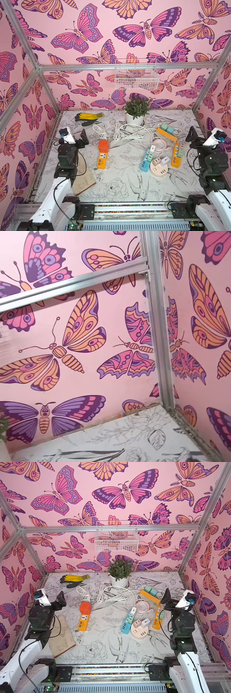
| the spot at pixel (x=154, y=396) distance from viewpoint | 69.4 cm |
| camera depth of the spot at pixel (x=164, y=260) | 53.8 cm |
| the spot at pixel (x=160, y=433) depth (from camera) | 55.0 cm |
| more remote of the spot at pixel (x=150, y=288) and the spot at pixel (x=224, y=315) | The spot at pixel (x=150, y=288) |
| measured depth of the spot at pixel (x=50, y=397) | 59.3 cm |
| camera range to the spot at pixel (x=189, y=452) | 48.1 cm |
